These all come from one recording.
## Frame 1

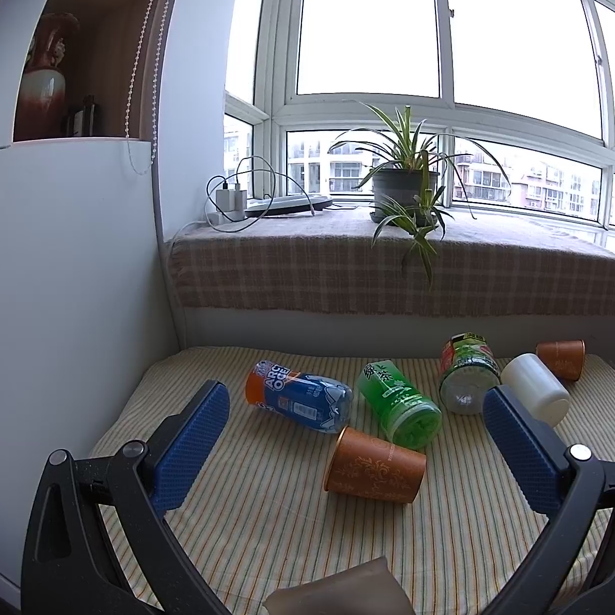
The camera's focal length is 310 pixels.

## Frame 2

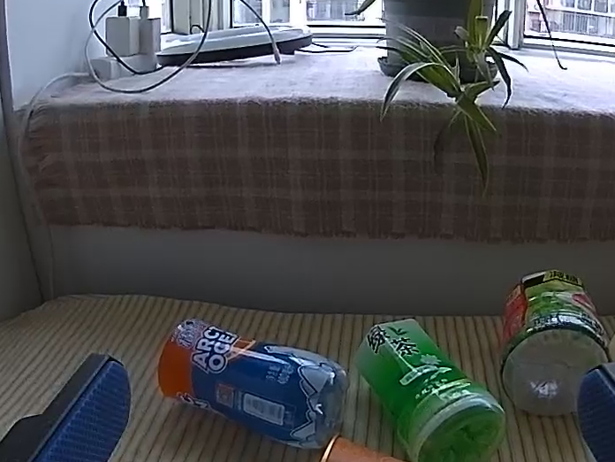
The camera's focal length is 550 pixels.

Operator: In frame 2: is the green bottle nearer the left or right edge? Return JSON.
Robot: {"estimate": "right"}
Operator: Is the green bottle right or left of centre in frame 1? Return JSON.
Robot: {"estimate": "right"}
